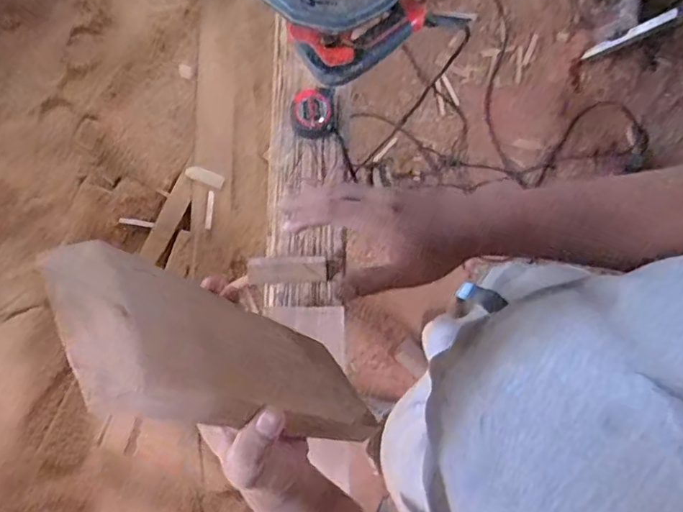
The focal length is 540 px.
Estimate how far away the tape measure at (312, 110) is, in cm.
79.4
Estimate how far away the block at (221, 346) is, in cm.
40.8
